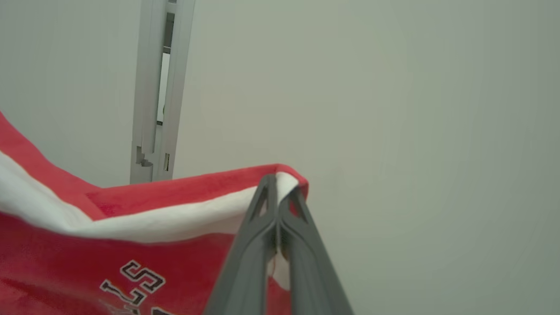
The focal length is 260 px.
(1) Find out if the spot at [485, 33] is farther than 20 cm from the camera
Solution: yes
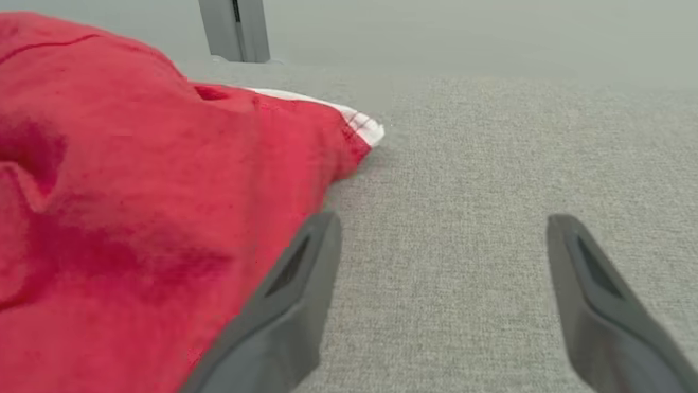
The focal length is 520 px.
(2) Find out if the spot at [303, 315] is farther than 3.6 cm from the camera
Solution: yes
